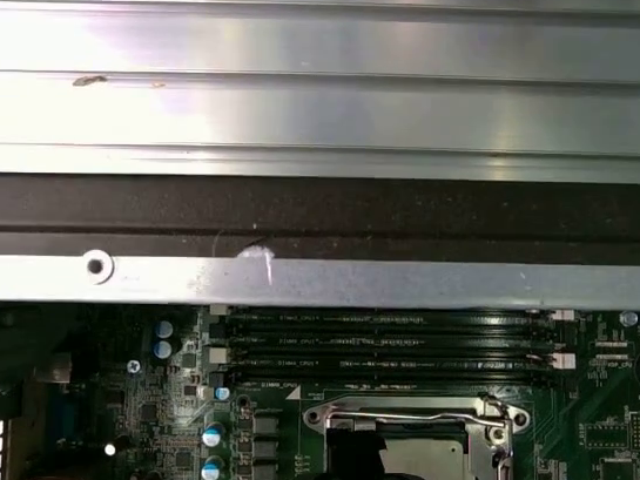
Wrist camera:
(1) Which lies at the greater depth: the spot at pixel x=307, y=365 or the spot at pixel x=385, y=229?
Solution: spot at pixel x=307, y=365
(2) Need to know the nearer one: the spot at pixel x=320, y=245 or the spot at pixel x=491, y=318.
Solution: spot at pixel x=320, y=245
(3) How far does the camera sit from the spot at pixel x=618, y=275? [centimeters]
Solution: 6.7
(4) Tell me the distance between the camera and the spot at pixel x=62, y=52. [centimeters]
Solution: 24.7
